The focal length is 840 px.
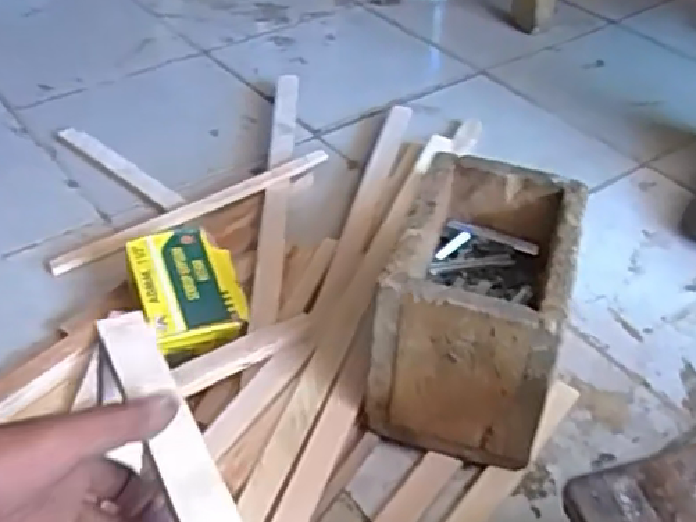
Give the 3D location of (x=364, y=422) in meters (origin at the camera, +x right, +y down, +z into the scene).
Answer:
(0.014, 0.137, 0.708)

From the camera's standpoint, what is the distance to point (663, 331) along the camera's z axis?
2.703ft

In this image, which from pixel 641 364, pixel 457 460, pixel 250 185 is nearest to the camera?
pixel 457 460

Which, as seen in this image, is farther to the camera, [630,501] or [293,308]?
[293,308]

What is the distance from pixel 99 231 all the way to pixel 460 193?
0.423m

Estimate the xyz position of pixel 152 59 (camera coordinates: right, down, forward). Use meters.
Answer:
(-0.289, -0.298, 1.238)

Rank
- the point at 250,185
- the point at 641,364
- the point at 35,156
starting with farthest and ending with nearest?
1. the point at 35,156
2. the point at 250,185
3. the point at 641,364

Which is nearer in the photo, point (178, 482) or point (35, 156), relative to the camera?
point (178, 482)

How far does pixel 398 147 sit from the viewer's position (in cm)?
105.7

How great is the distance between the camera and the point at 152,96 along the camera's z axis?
46.24 inches

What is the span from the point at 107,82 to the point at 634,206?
727 mm

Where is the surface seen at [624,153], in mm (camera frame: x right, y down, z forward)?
(355, -138, 1069)

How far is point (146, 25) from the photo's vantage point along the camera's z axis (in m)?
1.334

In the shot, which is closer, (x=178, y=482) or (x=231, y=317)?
(x=178, y=482)

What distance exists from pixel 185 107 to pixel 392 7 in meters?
0.451

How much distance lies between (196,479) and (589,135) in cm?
84.6

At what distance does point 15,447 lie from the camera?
348mm

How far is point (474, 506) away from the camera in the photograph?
0.669m

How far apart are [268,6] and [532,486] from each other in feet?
3.165

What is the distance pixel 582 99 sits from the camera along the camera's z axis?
1156 mm

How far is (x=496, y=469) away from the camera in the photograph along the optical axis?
69.2 centimetres

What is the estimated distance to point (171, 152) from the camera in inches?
42.93

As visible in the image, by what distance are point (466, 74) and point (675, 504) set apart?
881 mm
